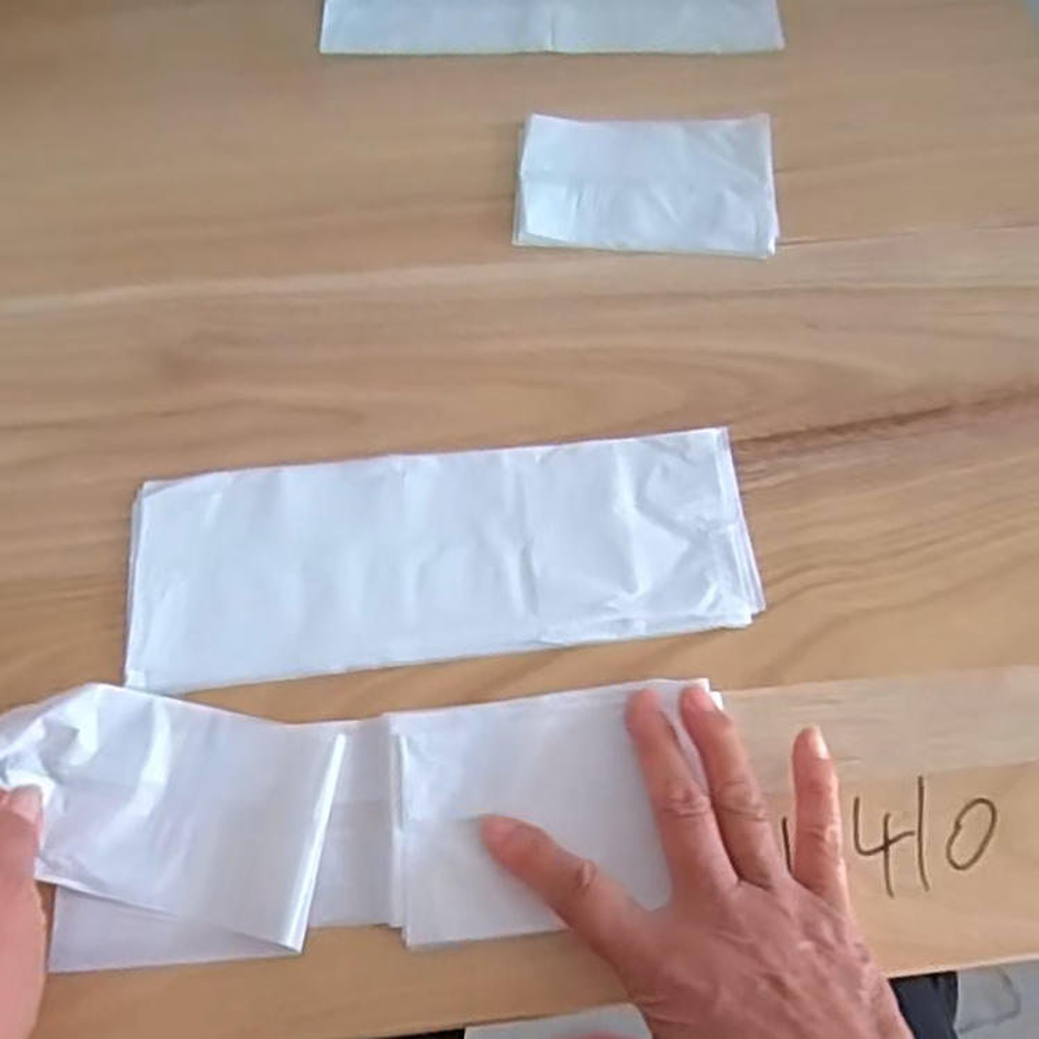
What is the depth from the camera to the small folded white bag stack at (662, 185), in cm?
47.6
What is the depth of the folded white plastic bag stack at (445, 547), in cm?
39.7
